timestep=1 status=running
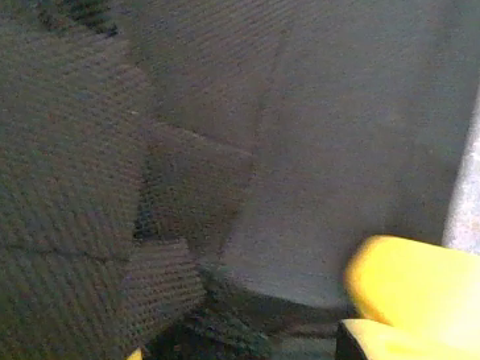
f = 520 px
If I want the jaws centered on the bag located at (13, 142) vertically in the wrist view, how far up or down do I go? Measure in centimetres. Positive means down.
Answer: -4.7
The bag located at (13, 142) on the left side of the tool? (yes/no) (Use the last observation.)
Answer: yes
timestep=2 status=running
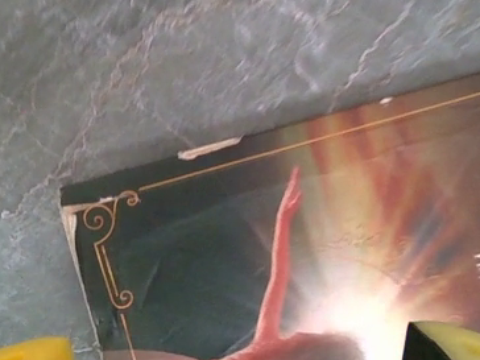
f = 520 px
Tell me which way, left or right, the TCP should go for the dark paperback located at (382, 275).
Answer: right
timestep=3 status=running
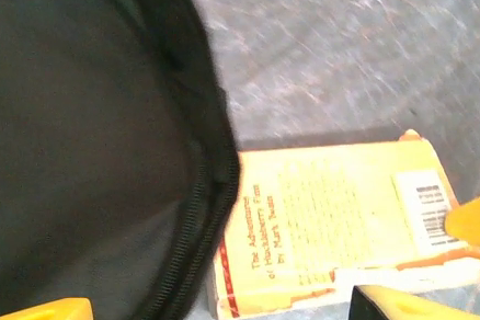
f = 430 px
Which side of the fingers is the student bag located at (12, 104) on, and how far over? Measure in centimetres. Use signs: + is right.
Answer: -12.4
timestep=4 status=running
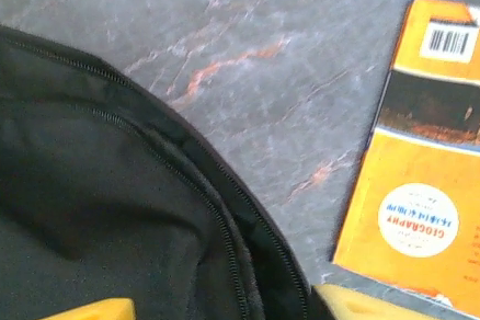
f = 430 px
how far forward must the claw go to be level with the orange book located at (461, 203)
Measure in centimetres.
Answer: 17.7
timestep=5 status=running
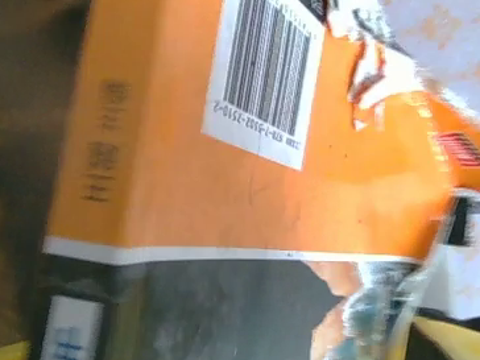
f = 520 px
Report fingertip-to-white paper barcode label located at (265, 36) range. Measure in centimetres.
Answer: 5.5
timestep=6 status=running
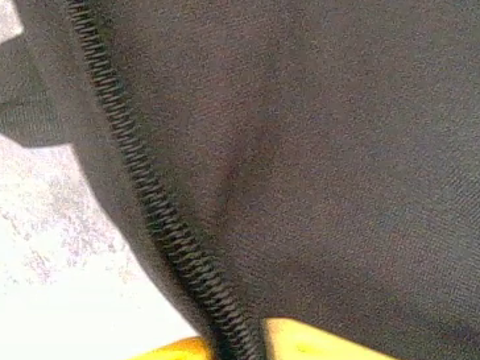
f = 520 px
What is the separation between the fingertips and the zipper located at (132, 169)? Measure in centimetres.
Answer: 3.8
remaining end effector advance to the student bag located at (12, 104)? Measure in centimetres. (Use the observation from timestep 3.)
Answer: 16.9
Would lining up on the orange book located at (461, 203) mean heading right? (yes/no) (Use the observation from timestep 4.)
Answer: yes
